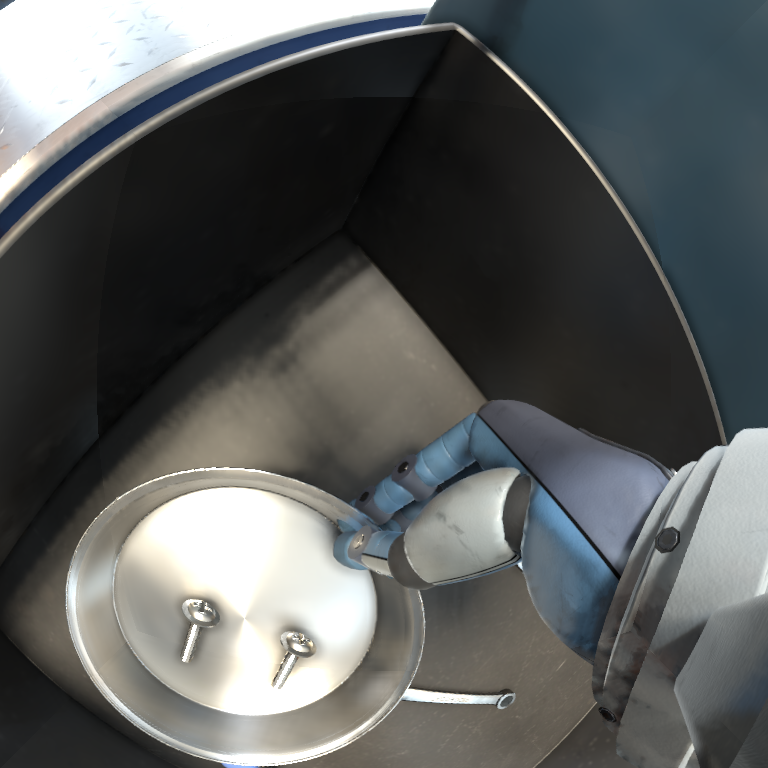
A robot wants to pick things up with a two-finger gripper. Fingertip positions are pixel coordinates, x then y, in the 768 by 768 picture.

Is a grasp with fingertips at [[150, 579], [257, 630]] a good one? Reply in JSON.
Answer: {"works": true}

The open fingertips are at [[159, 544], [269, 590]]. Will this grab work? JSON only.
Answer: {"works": false, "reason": "misses"}

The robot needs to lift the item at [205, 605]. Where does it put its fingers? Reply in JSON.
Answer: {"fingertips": [[198, 630], [212, 578]]}

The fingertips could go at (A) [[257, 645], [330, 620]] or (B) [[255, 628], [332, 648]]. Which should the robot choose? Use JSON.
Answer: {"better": "B", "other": "blocked"}

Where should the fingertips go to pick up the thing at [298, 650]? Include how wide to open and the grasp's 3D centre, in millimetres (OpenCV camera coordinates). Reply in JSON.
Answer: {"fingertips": [[230, 638], [358, 628]], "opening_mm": 60, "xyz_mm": [-40, 115, 136]}

